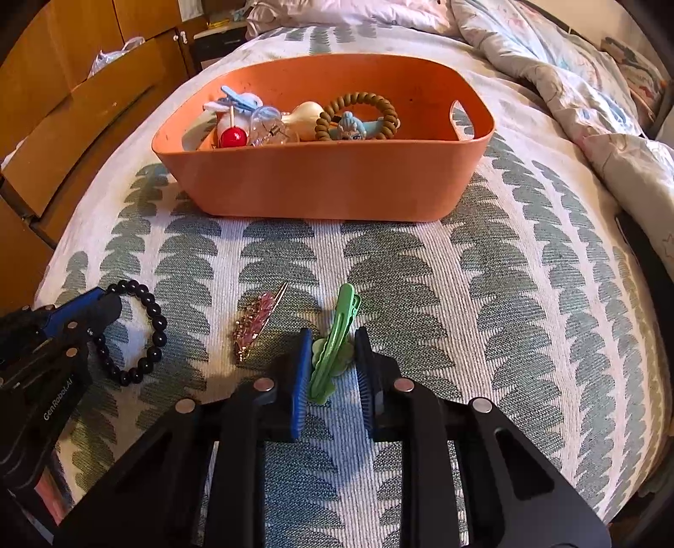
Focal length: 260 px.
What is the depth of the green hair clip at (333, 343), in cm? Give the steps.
Real span ≈ 5.8 cm
Edge pixels: (325, 404), (342, 284)
Span in pixels = √((342 − 325)² + (404 − 284)²) = 121 px
Distance from the camera = focal length × real span / span in pixels = 260 × 5.8 / 121 = 12.5 cm
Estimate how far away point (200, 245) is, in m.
0.156
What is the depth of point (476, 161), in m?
0.108
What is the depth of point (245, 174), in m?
0.118
